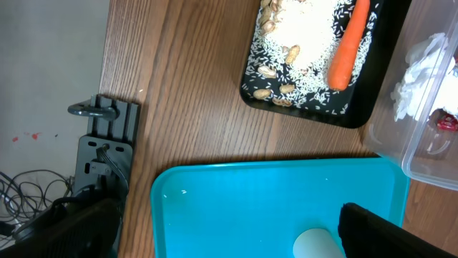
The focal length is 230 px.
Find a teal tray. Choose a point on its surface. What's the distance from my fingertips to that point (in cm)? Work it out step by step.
Where the fingertips would meet: pixel (227, 212), depth ≈ 9.5 cm
Teal tray: pixel (234, 210), depth ≈ 37.5 cm
Forward = object depth − fingertip depth = 37.5 − 9.5 = 28.0 cm
Right of the fingertips ≈ 0.8 cm
Down from the fingertips ≈ 9.6 cm
Distance = √(forward² + right² + down²) = √(28.0² + 0.8² + 9.6²) = 29.6 cm
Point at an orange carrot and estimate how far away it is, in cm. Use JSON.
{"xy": [340, 69], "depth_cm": 31.0}
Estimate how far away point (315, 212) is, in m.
0.39
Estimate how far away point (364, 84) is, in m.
0.34
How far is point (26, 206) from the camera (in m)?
1.16
